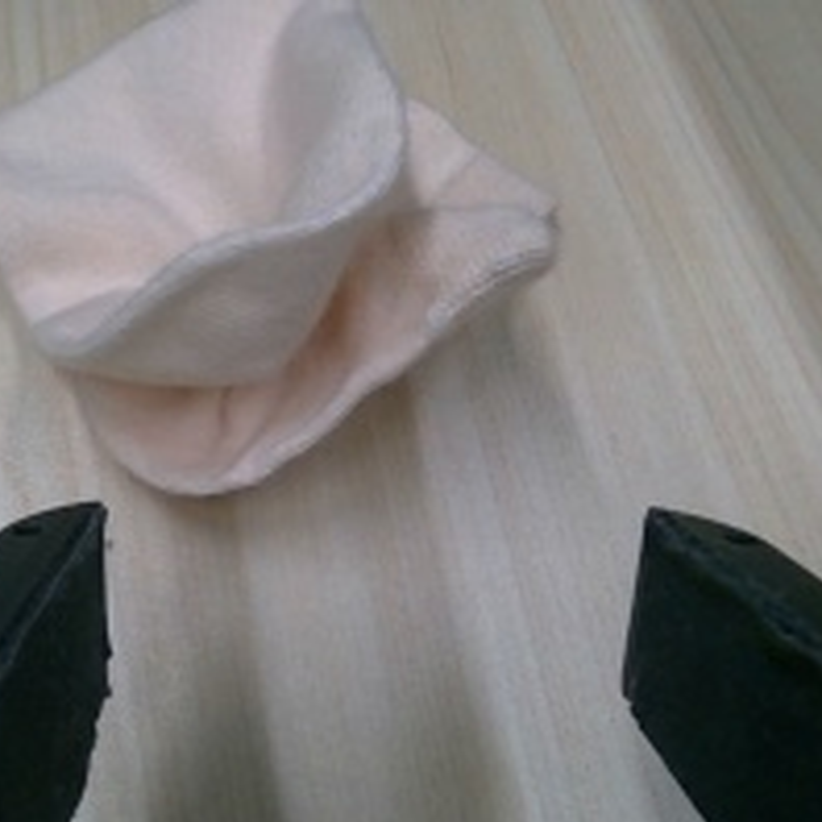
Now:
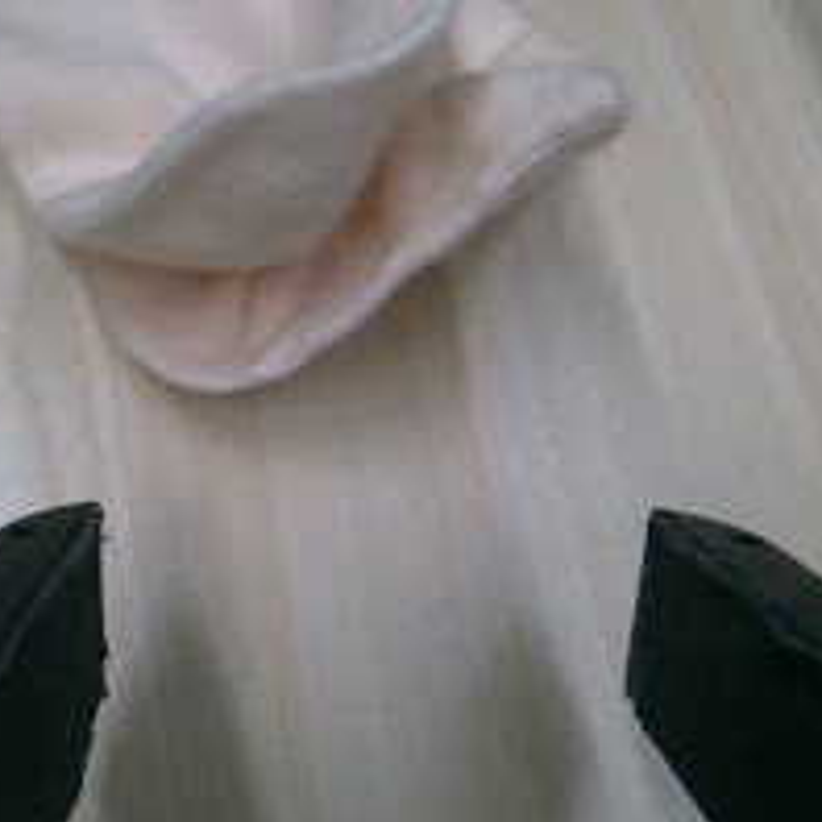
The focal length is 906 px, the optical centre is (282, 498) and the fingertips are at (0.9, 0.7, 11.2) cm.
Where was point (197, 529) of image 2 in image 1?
[178, 621]
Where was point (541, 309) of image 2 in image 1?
[491, 410]
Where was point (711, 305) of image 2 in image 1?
[647, 405]
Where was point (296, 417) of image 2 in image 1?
[269, 515]
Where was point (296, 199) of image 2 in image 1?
[264, 331]
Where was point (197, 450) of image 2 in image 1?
[178, 547]
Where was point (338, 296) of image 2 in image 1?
[304, 410]
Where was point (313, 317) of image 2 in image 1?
[282, 428]
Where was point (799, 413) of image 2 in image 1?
[727, 504]
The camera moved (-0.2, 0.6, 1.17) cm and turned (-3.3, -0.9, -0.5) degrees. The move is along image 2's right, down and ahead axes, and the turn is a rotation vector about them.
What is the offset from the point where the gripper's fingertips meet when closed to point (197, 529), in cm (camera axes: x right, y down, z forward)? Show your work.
Same point in image 1: (178, 621)
Lens distortion: small
Corrected for the turn = (178, 621) rotated by (3.3, 0.9, 0.5) degrees = (192, 567)
Disparity in y = 567 - 529 = 38 px
Pixels from centre = 567 - 498 = 69 px
Depth = (focal length * move down - pixels from centre * move ahead) / disparity = (906 * 0.6 - 69 * 1.17) / 38 = (543.6 - 80.73) / 38 = 462.87 / 38 = 12.2 cm
Right of the camera = (x - centre x) * depth / focal length = (197 - 282) * 12.2 / 906 = -1.1 cm
Down from the camera = (y - centre y) * depth / focal length = (529 - 498) * 12.2 / 906 = 0.4 cm
From the fingertips = (right, down, depth) - fingertips = (-1.1, 0.4, 12.2) - (0.9, 0.7, 11.2) = (-2.0, -0.3, 1.0) cm
Between the fingers? maybe
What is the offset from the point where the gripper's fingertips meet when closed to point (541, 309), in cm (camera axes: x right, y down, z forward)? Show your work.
Same point in image 1: (491, 410)
Lens distortion: small
Corrected for the turn = (491, 410) rotated by (3.3, 0.9, 0.5) degrees = (509, 358)
Disparity in y = 358 - 309 = 49 px
Pixels from centre = 358 - 498 = -140 px
Depth = (focal length * move down - pixels from centre * move ahead) / disparity = (906 * 0.6 - (-140) * 1.17) / 49 = (543.6 - (-163.8)) / 49 = 707.4 / 49 = 14.4 cm
Right of the camera = (x - centre x) * depth / focal length = (541 - 282) * 14.4 / 906 = 4.1 cm
Down from the camera = (y - centre y) * depth / focal length = (309 - 498) * 14.4 / 906 = -3.0 cm
From the fingertips = (right, down, depth) - fingertips = (4.1, -3.0, 14.4) - (0.9, 0.7, 11.2) = (3.2, -3.7, 3.2) cm
Between the fingers? no
